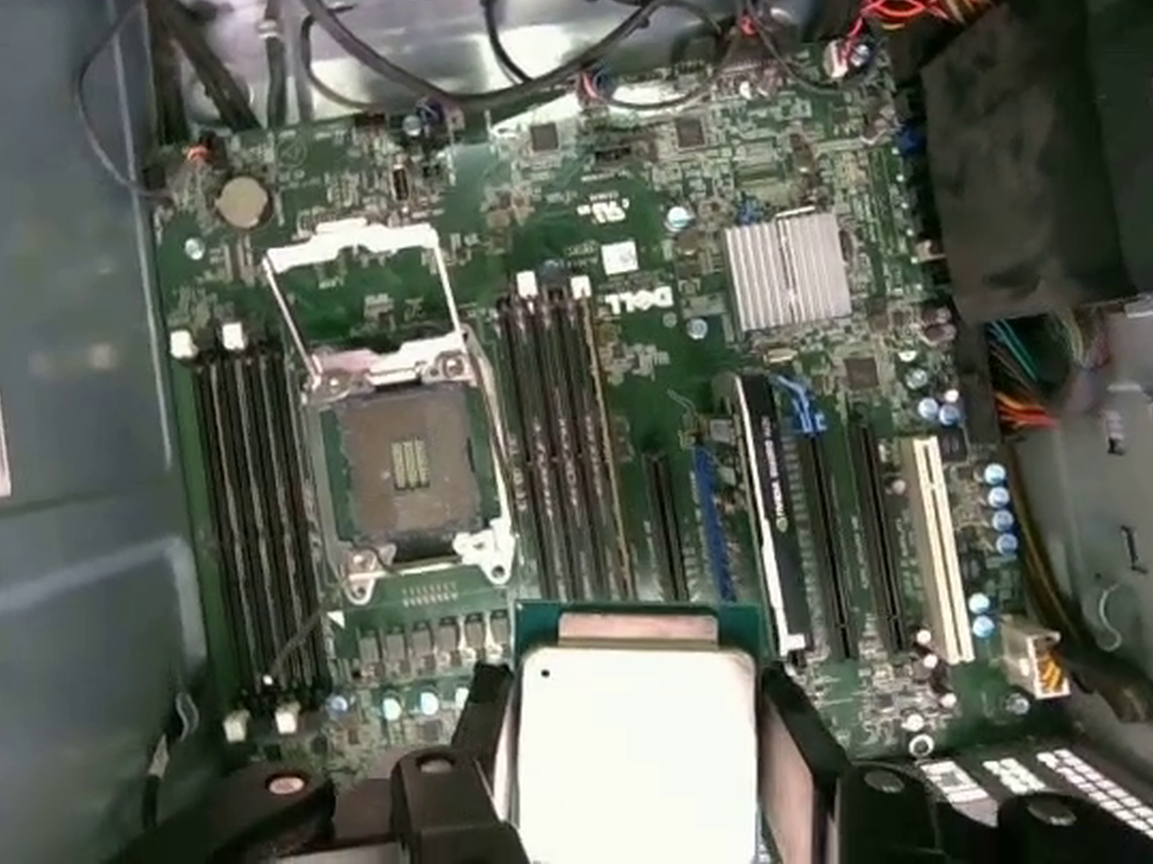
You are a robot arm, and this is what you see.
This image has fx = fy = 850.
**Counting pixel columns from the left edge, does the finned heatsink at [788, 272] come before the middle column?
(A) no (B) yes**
(A) no

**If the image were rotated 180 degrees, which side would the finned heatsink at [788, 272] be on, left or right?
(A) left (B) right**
(A) left

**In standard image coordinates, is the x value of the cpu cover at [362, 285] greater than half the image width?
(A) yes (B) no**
(B) no

